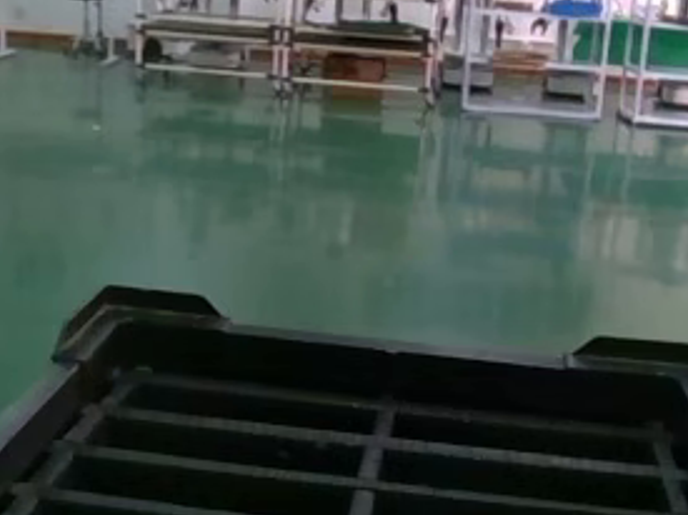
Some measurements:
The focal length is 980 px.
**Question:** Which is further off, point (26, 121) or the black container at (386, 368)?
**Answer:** Point (26, 121).

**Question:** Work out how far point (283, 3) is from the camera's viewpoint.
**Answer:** 607.1 cm.

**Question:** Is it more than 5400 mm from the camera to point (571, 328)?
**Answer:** Nope.

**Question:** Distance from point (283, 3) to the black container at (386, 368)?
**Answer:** 579.2 cm.

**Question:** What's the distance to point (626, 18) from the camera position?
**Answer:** 543.1 cm.

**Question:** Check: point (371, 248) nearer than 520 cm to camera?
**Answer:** Yep.

